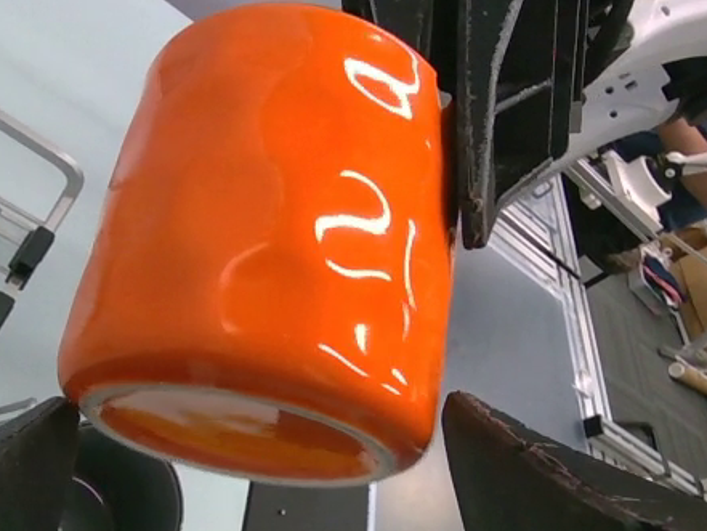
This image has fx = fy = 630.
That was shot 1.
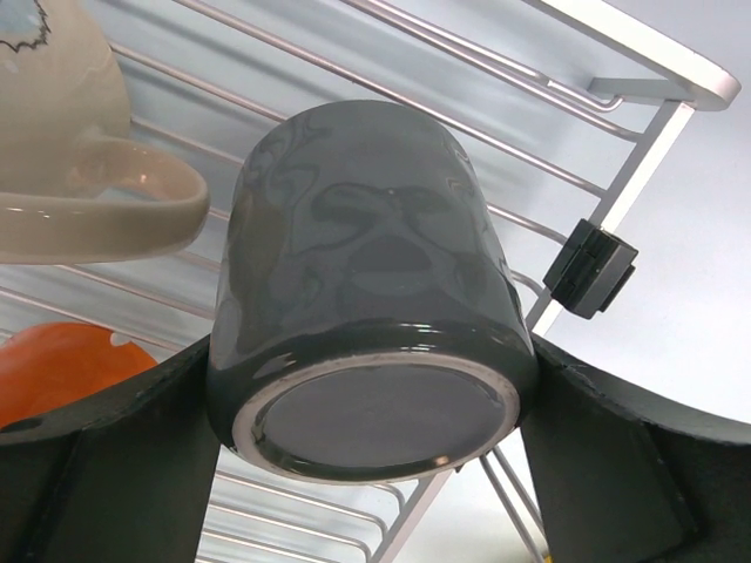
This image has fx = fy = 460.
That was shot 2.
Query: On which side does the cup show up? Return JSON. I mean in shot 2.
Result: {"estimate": "left"}
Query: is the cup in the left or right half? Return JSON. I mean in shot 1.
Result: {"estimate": "left"}
